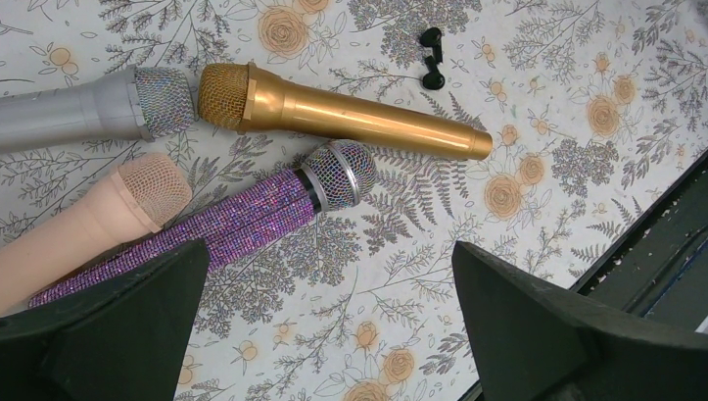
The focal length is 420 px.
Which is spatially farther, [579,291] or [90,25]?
[579,291]

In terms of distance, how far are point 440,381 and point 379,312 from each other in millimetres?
83

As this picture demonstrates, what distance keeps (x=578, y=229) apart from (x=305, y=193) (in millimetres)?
285

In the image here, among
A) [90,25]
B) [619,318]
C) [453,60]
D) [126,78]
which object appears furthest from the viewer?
[453,60]

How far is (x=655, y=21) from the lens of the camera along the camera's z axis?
462 mm

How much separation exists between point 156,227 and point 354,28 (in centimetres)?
22.1

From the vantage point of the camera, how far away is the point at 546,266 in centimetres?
40.1

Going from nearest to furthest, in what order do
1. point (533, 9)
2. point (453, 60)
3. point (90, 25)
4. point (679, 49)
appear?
point (90, 25) < point (453, 60) < point (533, 9) < point (679, 49)

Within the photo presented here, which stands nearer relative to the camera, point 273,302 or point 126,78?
point 126,78

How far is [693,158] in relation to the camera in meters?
0.471

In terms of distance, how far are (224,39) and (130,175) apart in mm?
130

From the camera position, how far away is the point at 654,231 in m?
0.448

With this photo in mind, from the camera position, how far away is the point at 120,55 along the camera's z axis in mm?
288

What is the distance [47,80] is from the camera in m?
0.272

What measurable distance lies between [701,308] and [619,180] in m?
0.170

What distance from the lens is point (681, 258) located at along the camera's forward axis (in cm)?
45.7

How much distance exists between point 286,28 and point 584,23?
0.304 meters

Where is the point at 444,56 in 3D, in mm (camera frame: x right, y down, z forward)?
(79, -127, 374)

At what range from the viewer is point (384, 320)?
13.60 inches

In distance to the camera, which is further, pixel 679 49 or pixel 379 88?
pixel 679 49

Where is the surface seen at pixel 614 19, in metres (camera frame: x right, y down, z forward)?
(0.268, -0.187, 0.443)

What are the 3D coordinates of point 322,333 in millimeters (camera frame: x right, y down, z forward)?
(-25, 104, 328)

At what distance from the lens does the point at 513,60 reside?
0.399 meters
